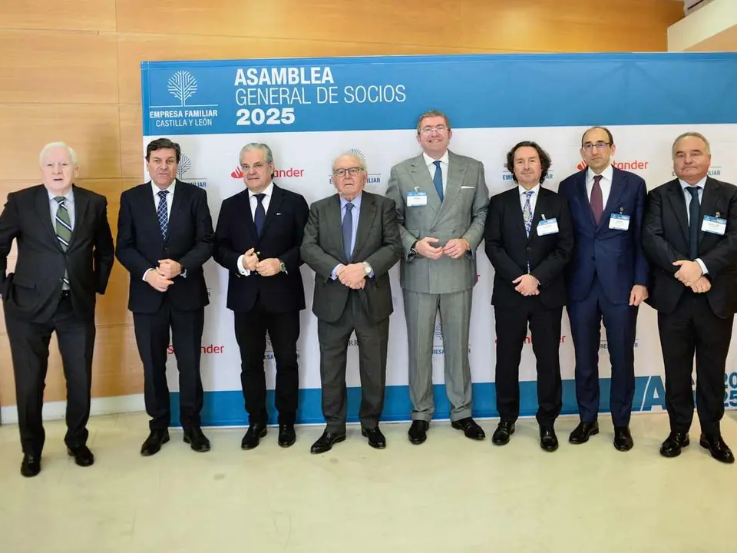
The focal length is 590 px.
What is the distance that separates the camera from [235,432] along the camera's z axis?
4.07 m

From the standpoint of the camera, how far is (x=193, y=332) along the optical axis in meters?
3.69

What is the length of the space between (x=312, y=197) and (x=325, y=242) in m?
0.59

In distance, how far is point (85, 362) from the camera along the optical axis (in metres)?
3.52

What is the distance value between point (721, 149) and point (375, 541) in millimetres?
3547

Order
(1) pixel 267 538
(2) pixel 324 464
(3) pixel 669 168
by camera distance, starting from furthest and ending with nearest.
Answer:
(3) pixel 669 168 > (2) pixel 324 464 > (1) pixel 267 538

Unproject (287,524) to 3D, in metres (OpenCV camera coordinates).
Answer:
(-0.39, 1.20, 2.87)

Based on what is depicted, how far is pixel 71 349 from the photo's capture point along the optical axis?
11.4 ft

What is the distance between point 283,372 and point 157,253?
108cm

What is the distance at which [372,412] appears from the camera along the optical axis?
381 centimetres

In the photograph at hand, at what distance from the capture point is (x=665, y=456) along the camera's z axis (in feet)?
11.7

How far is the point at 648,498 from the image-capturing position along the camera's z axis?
10.1 feet

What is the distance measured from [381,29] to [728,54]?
2.54m

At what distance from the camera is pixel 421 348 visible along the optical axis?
3.87 m

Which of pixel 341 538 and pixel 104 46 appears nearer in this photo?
pixel 341 538

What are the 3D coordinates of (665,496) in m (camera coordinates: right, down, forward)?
(1.54, 1.14, 3.09)

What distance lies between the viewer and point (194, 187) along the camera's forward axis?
12.2ft

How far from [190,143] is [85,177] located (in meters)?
1.04

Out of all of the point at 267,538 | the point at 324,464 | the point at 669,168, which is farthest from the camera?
the point at 669,168

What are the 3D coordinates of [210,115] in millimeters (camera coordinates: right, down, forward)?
(-1061, -1082, 3990)

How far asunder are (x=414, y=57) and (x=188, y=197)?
1.78 m

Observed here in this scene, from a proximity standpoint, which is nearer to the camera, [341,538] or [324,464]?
[341,538]
